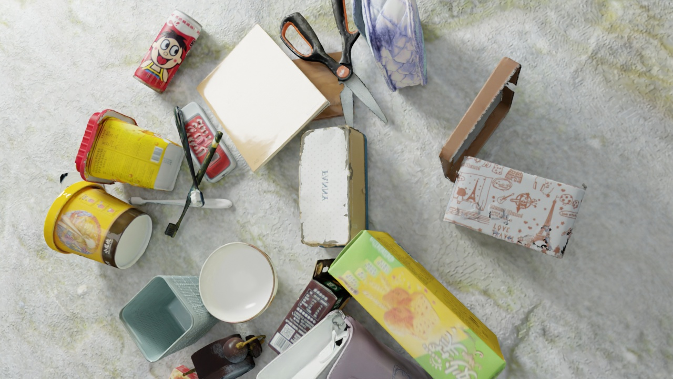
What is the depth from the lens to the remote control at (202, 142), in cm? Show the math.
Opposite edges: (183, 107), (222, 178)
Physical span across the line of sight ≈ 13.1 cm
Apparent span = sqrt((222 - 183)^2 + (178 - 107)^2) = 81 px
Focal length ≈ 480 px
Depth = focal length * physical span / apparent span = 480 * 13.1 / 81 = 77.6 cm
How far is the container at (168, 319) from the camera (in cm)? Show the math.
Opposite edges: (119, 319), (198, 279)
Physical span across the line of sight ≈ 12.8 cm
Apparent span = sqrt((198 - 119)^2 + (319 - 279)^2) = 89 px
Depth = focal length * physical span / apparent span = 480 * 12.8 / 89 = 69.0 cm
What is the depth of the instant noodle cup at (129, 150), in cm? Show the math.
Opposite edges: (82, 140), (178, 171)
Physical span across the line of sight ≈ 16.0 cm
Apparent span = sqrt((178 - 82)^2 + (171 - 140)^2) = 101 px
Depth = focal length * physical span / apparent span = 480 * 16.0 / 101 = 76.0 cm
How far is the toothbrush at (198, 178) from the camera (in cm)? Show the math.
Opposite edges: (222, 133), (168, 235)
Physical span across the line of sight ≈ 18.2 cm
Apparent span = sqrt((222 - 168)^2 + (235 - 133)^2) = 115 px
Depth = focal length * physical span / apparent span = 480 * 18.2 / 115 = 76.0 cm
